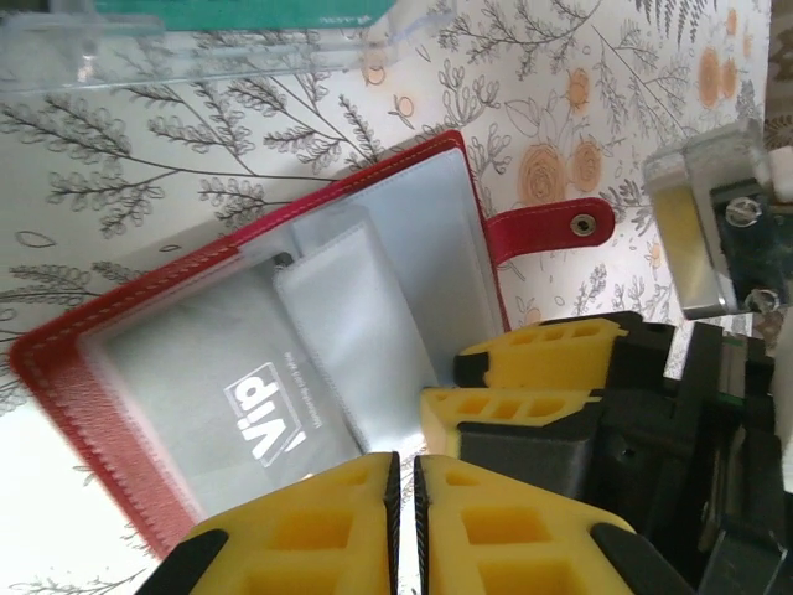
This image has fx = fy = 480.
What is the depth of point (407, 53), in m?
0.172
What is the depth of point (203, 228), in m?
0.135
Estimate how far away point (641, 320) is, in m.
0.170
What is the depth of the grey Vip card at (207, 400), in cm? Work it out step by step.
Physical size: about 4.8 cm
Edges: (148, 425), (308, 359)
Apparent size = sqrt((308 - 148)^2 + (425 - 359)^2) = 173 px
Distance = focal length * physical size / apparent size = 480 * 4.8 / 173 = 13.3 cm
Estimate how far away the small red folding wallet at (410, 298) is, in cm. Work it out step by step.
Physical size: about 18.0 cm
Edges: (84, 458), (606, 203)
Apparent size = sqrt((606 - 84)^2 + (458 - 203)^2) = 581 px
Distance = focal length * physical size / apparent size = 480 * 18.0 / 581 = 14.9 cm
